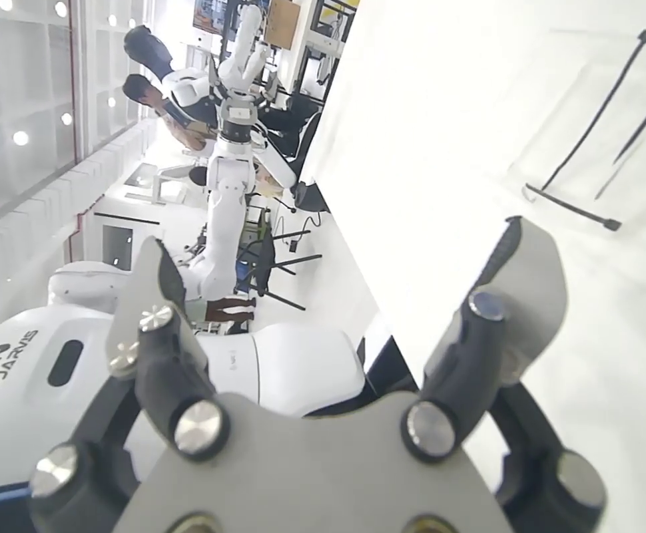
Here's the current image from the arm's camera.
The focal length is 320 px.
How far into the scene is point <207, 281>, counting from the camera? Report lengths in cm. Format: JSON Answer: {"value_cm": 76.1}
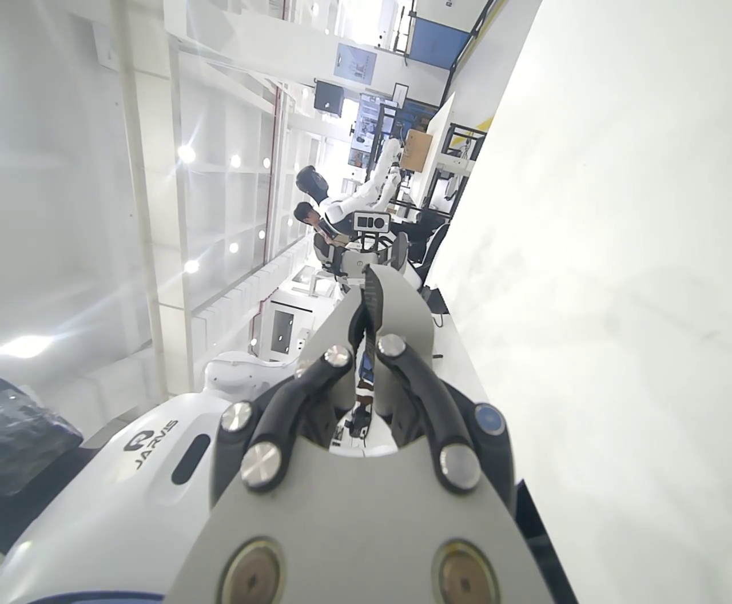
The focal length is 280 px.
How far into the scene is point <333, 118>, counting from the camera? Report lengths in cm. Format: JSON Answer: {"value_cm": 500.8}
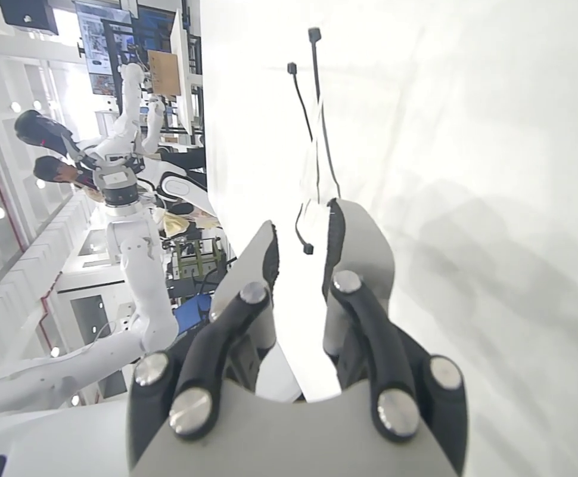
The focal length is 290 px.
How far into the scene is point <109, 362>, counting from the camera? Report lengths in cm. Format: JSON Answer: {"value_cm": 66.6}
